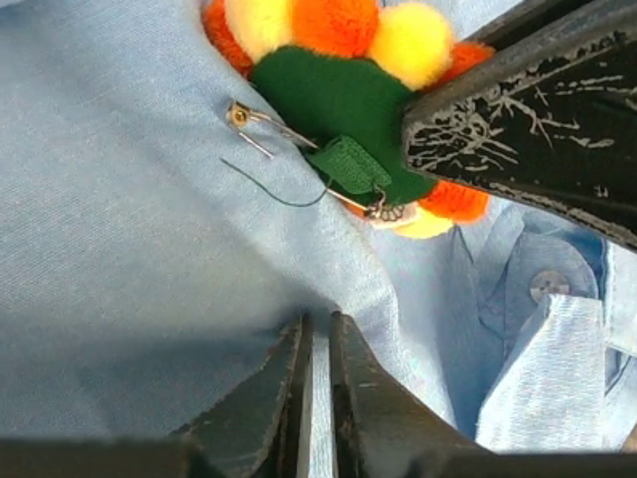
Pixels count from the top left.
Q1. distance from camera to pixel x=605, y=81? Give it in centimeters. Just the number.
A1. 8.5

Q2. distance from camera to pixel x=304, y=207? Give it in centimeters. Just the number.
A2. 13.2

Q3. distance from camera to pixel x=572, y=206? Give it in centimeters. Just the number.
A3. 10.3

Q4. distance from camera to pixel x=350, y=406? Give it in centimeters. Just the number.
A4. 9.5

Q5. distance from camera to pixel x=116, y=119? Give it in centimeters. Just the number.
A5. 11.4

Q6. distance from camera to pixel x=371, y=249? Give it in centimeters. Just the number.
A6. 14.5

